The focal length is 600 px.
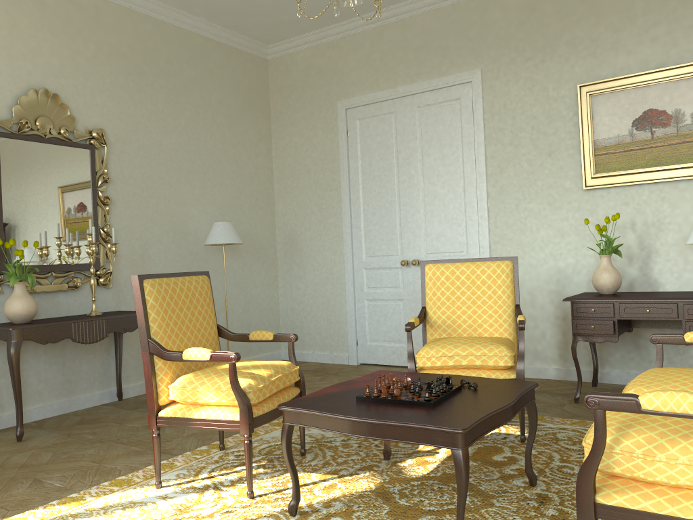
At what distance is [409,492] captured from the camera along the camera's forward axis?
2.82 m

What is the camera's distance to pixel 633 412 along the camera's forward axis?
1642mm

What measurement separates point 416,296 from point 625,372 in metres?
1.99

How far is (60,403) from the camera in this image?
475 centimetres

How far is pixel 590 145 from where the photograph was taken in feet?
16.3

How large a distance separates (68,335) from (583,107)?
441cm

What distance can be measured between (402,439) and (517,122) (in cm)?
385

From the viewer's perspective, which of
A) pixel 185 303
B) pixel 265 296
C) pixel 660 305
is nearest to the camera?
pixel 185 303

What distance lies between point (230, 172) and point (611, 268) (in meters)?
3.88

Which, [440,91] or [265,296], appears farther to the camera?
[265,296]

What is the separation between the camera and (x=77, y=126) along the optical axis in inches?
196

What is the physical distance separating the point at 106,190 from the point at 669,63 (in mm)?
4704

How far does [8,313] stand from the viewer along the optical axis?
4.18 m

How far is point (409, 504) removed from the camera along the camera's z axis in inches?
106

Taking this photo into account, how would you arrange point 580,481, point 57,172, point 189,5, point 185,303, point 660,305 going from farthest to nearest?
point 189,5 > point 57,172 > point 660,305 > point 185,303 > point 580,481

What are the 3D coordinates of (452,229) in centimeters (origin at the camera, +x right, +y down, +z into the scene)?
(101, -29, 574)

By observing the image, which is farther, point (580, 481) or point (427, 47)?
point (427, 47)

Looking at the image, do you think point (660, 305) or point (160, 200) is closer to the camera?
point (660, 305)

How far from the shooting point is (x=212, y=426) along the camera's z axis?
2.88 meters

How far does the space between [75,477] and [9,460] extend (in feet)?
2.18

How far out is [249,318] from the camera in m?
6.56

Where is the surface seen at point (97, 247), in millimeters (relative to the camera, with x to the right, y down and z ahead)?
(-2083, -105, 5026)

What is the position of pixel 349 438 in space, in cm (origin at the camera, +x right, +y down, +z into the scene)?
(2, 111, 373)
